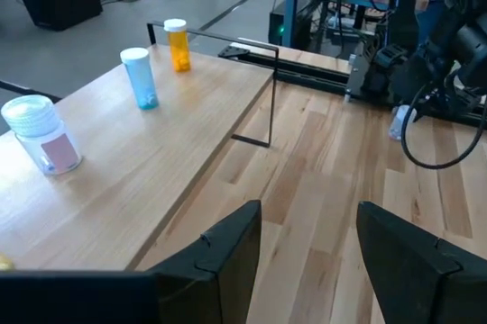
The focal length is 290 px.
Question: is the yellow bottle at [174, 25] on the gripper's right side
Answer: nope

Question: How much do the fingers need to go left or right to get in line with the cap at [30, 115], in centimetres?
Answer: With respect to the gripper tips, the lateral displacement of the cap at [30, 115] is 20.5cm to the left.

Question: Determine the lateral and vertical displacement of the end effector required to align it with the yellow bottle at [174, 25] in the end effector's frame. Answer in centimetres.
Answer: To line the gripper up with the yellow bottle at [174, 25] in its own frame, it should move 15.0cm to the left and 9.4cm up.

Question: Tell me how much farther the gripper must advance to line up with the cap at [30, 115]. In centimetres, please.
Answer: The fingertips would come level with the cap at [30, 115] after a forward move of 12.0cm.

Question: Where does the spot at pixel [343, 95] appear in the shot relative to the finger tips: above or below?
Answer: The spot at pixel [343, 95] appears above the finger tips in the shot.

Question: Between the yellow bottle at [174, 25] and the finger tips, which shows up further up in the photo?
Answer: In the photo, the yellow bottle at [174, 25] appears further up.

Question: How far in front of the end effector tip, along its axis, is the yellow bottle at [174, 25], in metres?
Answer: The approach-axis offset between the TCP and the yellow bottle at [174, 25] is 0.294m.

